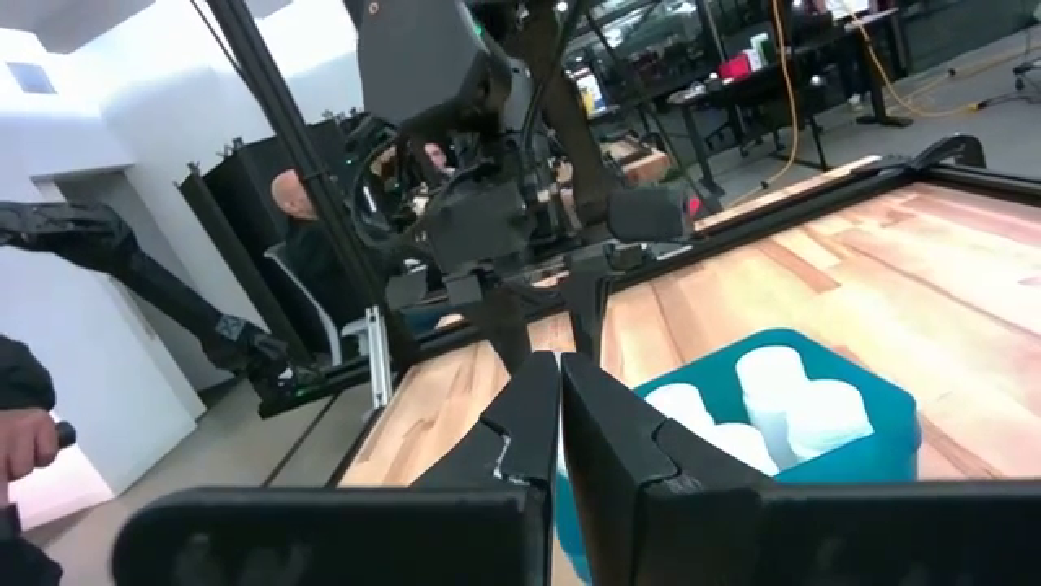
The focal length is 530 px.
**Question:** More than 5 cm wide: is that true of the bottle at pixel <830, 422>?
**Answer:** no

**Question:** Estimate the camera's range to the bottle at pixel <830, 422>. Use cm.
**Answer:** 25.3 cm

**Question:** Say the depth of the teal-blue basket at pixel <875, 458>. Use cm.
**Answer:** 24.8 cm

